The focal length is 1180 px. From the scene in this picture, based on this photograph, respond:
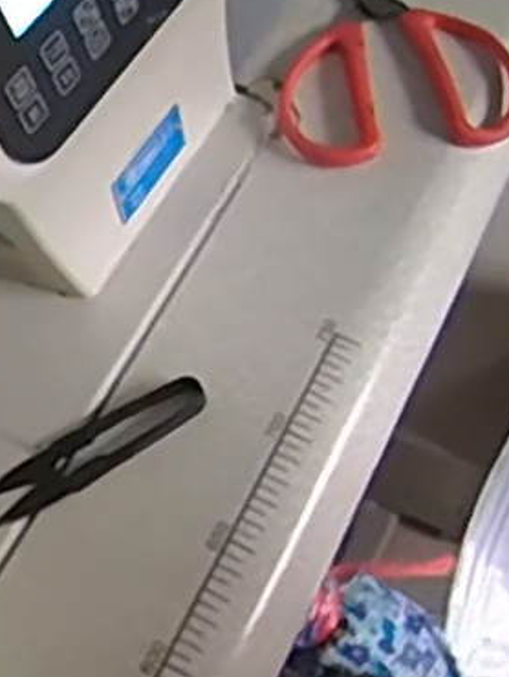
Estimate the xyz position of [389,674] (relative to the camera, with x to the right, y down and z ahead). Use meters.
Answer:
(0.077, 0.187, 0.698)

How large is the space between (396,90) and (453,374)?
2.665 feet

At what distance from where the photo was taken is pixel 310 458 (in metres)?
0.509

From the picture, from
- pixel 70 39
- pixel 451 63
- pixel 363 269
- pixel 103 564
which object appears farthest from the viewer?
pixel 451 63

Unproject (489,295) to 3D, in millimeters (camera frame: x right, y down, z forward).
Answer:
(272, -50, 1360)

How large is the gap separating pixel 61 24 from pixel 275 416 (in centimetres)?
18.9

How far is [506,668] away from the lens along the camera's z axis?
78.7cm

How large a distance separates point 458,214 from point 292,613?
0.664 ft

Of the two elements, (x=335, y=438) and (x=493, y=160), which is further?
(x=493, y=160)

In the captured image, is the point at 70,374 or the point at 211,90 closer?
the point at 70,374

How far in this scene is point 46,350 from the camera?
1.797 feet

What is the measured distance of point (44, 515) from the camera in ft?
1.639

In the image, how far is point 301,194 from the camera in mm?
573

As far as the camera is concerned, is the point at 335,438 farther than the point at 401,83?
No

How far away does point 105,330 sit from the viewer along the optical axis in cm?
55.2

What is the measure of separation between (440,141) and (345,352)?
0.410ft

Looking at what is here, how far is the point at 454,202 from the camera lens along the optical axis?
56.4 cm

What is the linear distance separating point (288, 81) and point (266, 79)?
1.2 cm

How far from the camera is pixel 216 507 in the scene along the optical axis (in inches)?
19.55

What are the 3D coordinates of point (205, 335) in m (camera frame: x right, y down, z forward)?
(-0.022, -0.002, 0.541)

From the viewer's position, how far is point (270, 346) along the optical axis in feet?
1.749

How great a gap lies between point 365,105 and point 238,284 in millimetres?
119

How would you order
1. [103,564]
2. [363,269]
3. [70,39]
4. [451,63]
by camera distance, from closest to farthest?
[70,39]
[103,564]
[363,269]
[451,63]
